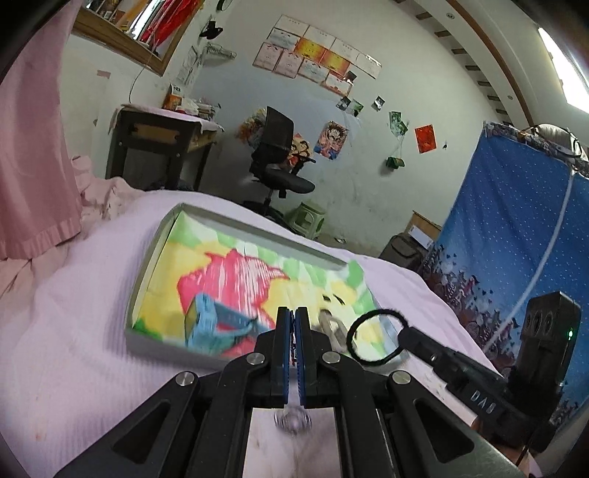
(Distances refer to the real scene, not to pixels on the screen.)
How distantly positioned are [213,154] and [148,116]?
124.9cm

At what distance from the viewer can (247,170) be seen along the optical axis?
1993mm

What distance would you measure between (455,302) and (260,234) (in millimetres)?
1279

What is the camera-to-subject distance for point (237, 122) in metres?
1.74

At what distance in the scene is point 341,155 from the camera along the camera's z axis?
2094 millimetres

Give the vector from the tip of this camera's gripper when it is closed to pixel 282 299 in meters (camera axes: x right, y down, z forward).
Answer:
(-0.011, 0.024, 0.179)

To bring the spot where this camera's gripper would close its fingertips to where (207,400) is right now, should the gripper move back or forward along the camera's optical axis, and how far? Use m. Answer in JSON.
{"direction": "back", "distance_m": 0.068}

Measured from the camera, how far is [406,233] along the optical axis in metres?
1.68

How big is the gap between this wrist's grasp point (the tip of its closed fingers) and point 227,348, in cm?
7.9

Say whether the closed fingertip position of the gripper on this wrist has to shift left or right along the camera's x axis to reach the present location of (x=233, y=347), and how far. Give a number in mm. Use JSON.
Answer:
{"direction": "left", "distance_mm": 49}

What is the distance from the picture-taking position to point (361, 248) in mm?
2726

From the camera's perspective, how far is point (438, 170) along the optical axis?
2363mm

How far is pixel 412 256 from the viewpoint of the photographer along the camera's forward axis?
57.07 inches

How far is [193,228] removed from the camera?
0.32 meters

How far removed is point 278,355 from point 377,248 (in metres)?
2.93

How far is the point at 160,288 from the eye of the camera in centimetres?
21.3

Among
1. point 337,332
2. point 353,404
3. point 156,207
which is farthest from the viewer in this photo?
point 156,207

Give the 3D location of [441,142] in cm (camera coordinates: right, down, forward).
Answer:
(193.3, -147.1, 216.3)

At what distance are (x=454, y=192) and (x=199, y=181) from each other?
332.0 cm

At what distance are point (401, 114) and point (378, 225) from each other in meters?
1.38

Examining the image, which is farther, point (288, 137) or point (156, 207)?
point (288, 137)

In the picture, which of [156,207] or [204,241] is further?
[156,207]

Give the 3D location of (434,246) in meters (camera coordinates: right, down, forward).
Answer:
(0.992, -0.071, 1.348)

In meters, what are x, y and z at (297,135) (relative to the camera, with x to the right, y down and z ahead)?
(0.057, -1.140, 1.913)

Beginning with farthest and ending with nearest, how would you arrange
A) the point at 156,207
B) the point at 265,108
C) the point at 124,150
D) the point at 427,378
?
the point at 265,108, the point at 124,150, the point at 156,207, the point at 427,378

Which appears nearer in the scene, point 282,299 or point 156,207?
point 282,299

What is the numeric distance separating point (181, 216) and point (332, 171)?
210.5cm
